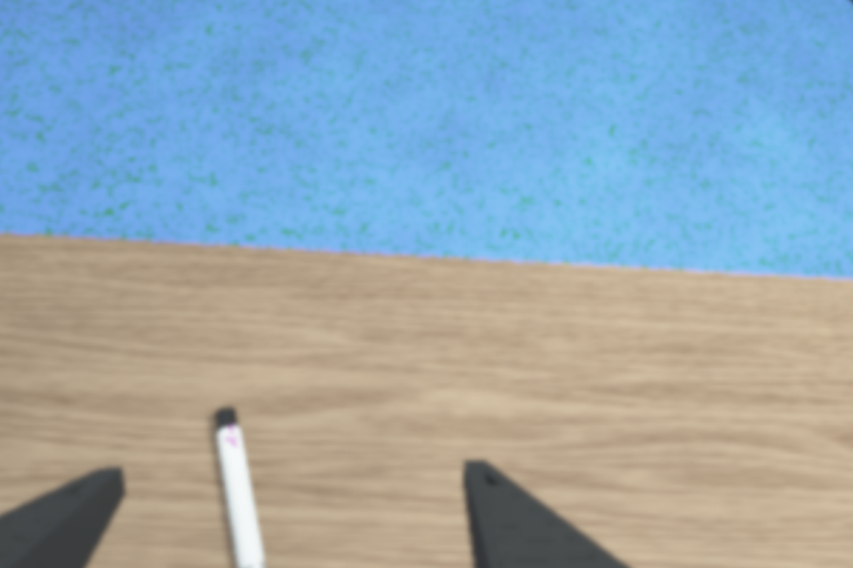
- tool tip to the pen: 114 mm
